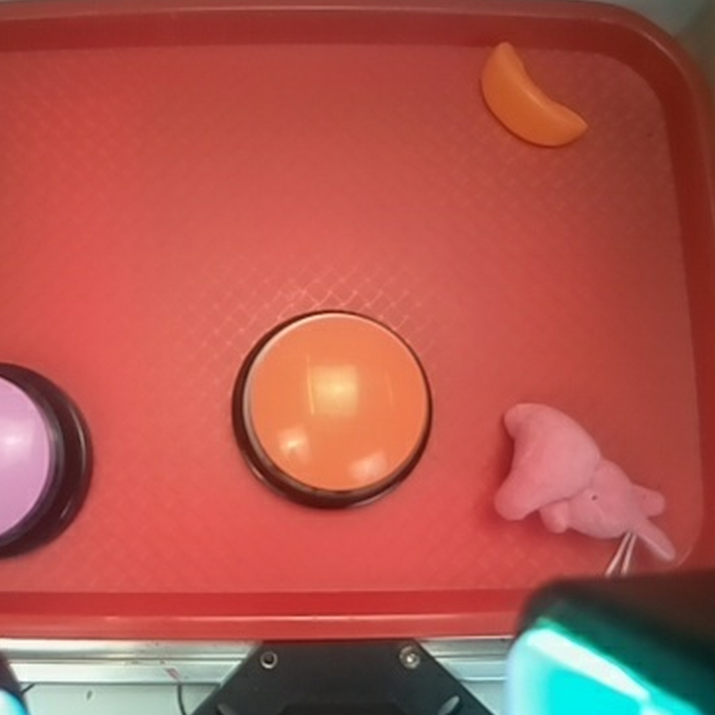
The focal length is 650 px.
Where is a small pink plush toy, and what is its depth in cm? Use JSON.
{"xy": [574, 479], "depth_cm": 28.1}
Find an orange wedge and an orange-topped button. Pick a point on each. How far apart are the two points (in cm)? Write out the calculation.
Orange wedge: pixel (532, 97), depth ≈ 30.3 cm
Orange-topped button: pixel (333, 406), depth ≈ 26.3 cm
Gap in the image plane ≈ 18.2 cm
Depth gap = 30.3 − 26.3 = 4.0 cm
Straight-line distance = √(gap in the image plane² + depth gap²) = √(18.2² + 4.0²) = 18.6 cm
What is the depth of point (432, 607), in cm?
28.5
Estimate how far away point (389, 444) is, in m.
0.26
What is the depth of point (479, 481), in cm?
29.8
